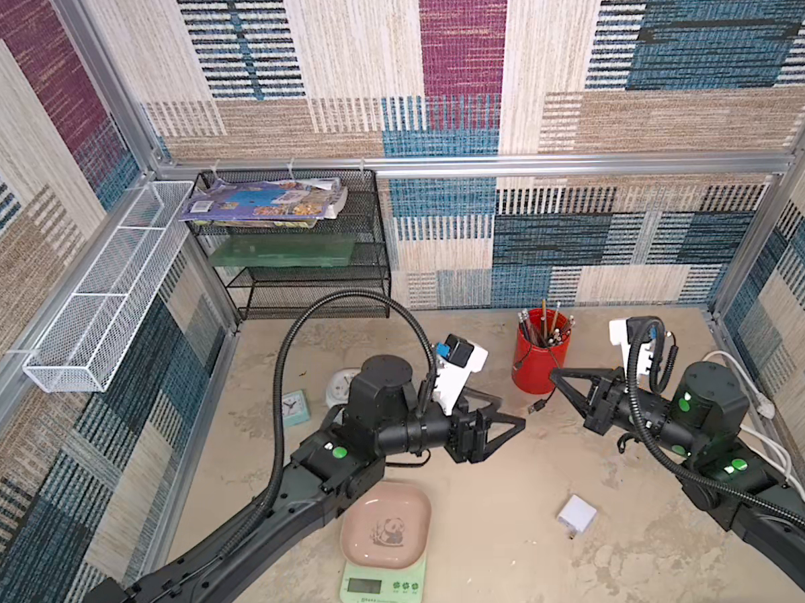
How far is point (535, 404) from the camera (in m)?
0.712
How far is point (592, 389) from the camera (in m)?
0.654
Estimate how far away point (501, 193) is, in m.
1.034
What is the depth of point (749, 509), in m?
0.521
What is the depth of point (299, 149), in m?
0.944
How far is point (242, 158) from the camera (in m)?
0.946
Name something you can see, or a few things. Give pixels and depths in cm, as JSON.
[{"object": "green folder on shelf", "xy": [235, 250], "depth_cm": 101.5}, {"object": "green electronic kitchen scale", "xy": [406, 585], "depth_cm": 81.7}, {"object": "colourful magazine on shelf", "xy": [268, 200], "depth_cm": 84.3}]
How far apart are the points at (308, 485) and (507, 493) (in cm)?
50.6
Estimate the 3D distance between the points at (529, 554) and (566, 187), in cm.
70.7
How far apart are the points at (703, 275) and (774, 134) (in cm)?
34.0
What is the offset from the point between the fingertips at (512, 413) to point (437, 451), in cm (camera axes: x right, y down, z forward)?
-10.0, 4.4, -4.0
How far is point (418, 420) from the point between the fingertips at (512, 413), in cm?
14.6
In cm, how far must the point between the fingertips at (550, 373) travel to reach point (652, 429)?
15.0
